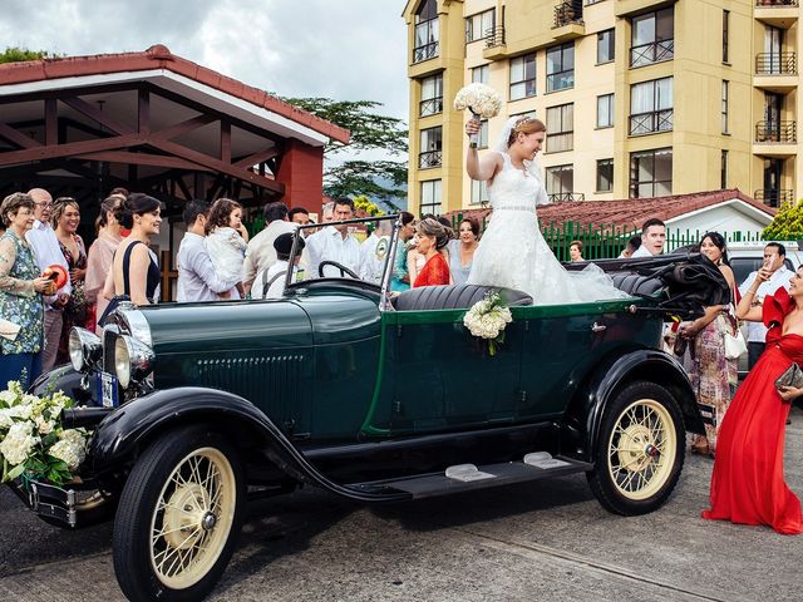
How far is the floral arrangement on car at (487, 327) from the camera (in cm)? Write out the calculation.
Edge pixels: (471, 306), (503, 342)
Actual span ≈ 26.8 cm
Apparent span = √((503 - 471)² + (342 - 306)²) = 48 px
Focal length ≈ 900 px
Distance = focal length × actual span / apparent span = 900 × 26.8 / 48 = 502.5 cm
